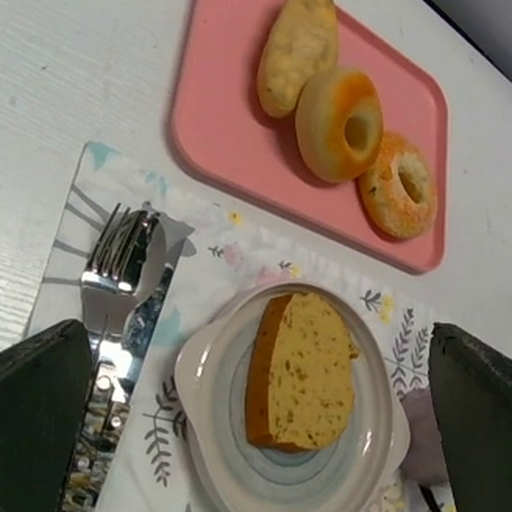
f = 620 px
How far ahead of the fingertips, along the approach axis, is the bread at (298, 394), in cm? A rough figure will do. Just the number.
12

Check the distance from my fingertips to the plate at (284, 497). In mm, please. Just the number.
314

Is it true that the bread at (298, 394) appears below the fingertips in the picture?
yes

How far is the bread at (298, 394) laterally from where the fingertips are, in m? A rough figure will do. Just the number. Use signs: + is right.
0.02

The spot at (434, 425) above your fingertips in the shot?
no

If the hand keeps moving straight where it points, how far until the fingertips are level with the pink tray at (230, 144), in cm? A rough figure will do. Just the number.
29

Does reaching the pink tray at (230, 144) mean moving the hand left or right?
left

